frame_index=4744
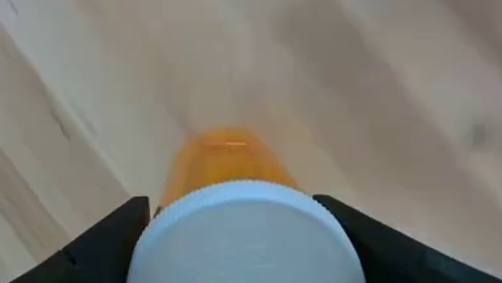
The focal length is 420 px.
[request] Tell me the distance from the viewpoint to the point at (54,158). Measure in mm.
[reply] 209
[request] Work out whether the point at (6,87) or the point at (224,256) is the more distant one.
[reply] point at (6,87)
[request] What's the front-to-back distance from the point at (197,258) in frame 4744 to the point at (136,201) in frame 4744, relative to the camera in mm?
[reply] 26
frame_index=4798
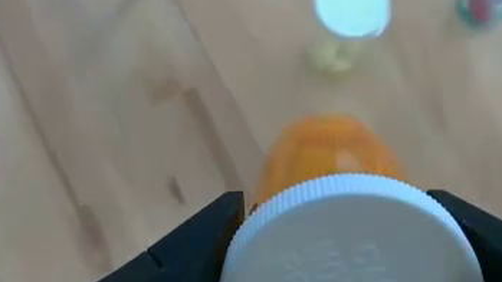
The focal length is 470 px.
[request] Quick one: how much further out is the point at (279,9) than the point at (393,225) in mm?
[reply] 153
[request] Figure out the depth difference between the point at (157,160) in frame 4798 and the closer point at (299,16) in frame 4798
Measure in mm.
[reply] 140
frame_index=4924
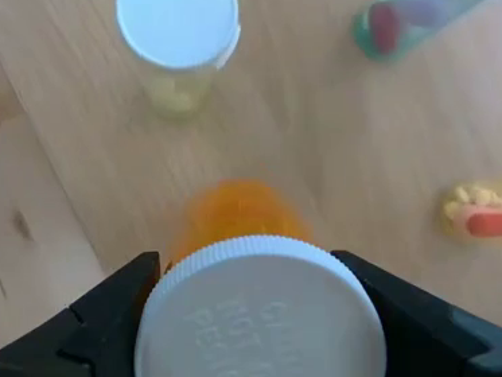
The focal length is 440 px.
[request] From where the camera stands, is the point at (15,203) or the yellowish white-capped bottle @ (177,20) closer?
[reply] yellowish white-capped bottle @ (177,20)
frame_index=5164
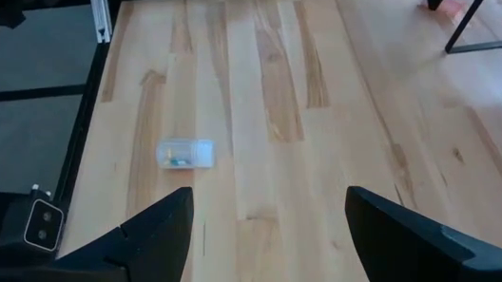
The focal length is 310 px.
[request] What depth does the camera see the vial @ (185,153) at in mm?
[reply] 344
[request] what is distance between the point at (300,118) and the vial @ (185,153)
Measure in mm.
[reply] 149
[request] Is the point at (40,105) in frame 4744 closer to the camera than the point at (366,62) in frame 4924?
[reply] no
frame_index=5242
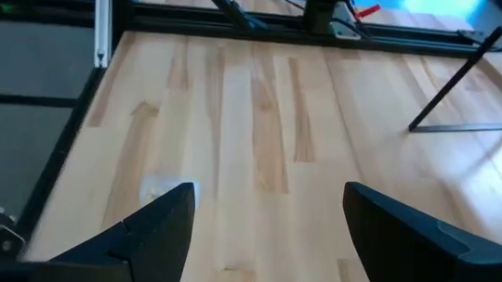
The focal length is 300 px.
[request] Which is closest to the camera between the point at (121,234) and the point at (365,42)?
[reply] point at (121,234)
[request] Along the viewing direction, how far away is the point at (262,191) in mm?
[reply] 364
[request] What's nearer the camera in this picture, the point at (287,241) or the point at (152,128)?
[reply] point at (287,241)
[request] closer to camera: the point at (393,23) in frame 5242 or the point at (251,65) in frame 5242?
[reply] point at (251,65) in frame 5242
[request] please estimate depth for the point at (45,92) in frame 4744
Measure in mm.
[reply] 205
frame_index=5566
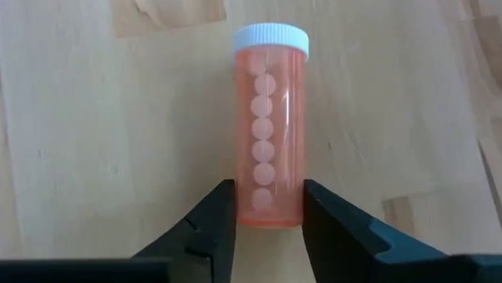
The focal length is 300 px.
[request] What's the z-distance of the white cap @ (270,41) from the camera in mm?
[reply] 92
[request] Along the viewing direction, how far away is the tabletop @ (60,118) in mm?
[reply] 107
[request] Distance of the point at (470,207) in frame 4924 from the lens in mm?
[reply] 156
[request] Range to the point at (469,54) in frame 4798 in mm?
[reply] 214
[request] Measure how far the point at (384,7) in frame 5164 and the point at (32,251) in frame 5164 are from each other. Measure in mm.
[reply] 576
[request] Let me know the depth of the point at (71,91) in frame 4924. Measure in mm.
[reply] 145
